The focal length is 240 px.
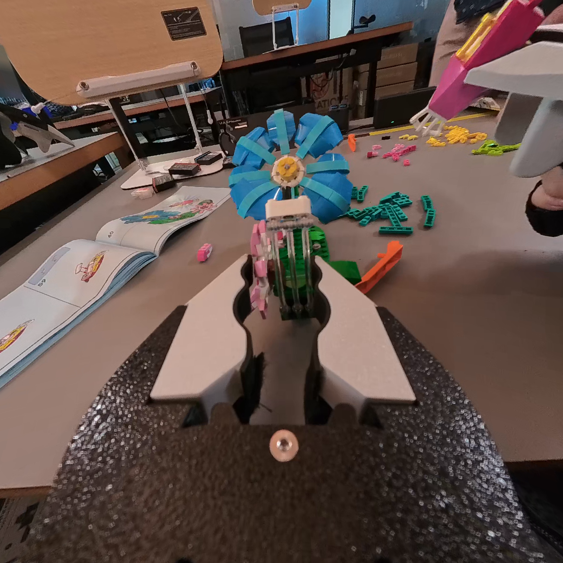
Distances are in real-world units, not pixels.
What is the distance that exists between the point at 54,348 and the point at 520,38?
0.36 metres

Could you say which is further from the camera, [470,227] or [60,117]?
[60,117]

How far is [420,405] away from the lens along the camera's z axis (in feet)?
0.20

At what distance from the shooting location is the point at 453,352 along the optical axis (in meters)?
0.15

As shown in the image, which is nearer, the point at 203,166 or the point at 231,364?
the point at 231,364

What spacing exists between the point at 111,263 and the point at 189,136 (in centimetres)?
233.9

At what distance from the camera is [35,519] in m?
0.29

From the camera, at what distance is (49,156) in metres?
0.49

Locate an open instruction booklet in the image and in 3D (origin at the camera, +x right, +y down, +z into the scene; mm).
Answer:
(100,265), at (-196, -18, 257)

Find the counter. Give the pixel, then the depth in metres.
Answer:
(456,304), 0.173 metres

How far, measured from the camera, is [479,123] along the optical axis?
468 mm

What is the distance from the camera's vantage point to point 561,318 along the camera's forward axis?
0.15m

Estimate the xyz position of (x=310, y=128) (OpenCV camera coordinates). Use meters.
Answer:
(0.026, -0.133, 0.206)

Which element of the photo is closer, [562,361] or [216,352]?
[216,352]

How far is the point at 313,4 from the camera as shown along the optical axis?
9.048 ft

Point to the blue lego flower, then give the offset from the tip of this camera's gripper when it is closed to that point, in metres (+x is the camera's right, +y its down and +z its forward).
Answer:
[289,166], offset (0.007, -0.083, 0.049)

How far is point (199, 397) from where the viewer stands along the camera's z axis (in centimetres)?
6.2

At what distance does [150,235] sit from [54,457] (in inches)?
9.03

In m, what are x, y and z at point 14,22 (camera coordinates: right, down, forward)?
(-0.394, -0.382, 0.349)
